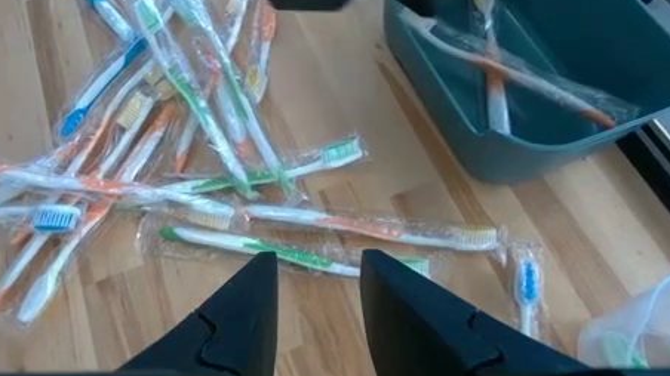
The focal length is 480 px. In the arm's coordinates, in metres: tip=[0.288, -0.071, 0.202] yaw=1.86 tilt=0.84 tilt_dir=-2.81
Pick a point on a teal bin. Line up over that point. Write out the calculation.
Teal bin: at (575, 24)
Going straight down, the gripper lands at: (313, 372)
Error right in the picture ≈ 0.206 m
Error up in the picture ≈ 0.243 m
Picture right, in the arm's axes = (cos(yaw), sin(yaw)) = (cos(1.86), sin(1.86)) = (-0.285, 0.958)
Picture up, in the arm's axes = (-sin(yaw), cos(yaw)) = (-0.958, -0.285)
Move = error right × picture right + error up × picture up = 0.206 × (-0.285, 0.958) + 0.243 × (-0.958, -0.285) = (-0.292, 0.128) m
Goal = tip + move = (0.288, -0.071) + (-0.292, 0.128) = (-0.004, 0.057) m
Length of the move = √((-0.292)² + 0.128²) = 0.319 m
Already lined up (within 0.02 m)? 0.319 ≥ 0.02, so no
